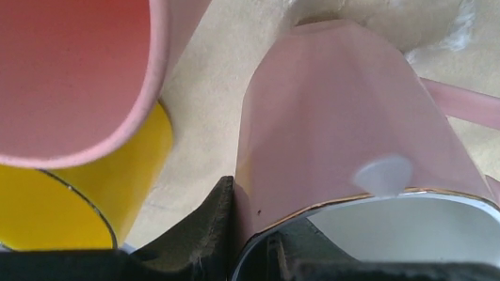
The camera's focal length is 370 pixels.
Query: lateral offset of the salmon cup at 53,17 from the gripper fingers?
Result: left by 6.2 cm
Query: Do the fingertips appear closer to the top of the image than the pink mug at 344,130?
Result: no
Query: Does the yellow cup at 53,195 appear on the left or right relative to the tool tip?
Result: left
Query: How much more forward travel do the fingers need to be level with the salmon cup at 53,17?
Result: 2.2 cm
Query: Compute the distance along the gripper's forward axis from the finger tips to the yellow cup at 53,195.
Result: 3.9 cm
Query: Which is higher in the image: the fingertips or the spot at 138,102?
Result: the spot at 138,102
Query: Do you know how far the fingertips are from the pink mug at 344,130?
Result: 6.0 cm
